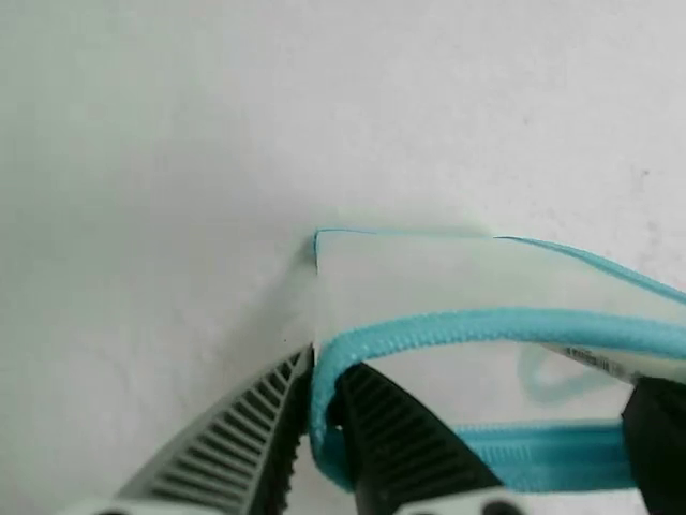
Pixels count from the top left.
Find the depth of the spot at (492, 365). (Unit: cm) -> ~25 centimeters
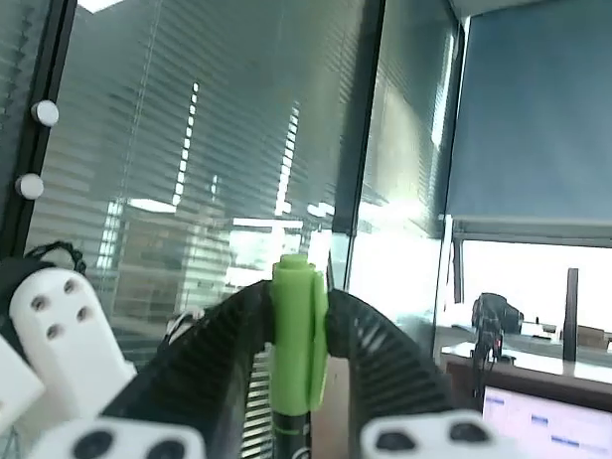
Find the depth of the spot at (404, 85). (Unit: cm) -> ~169 centimeters
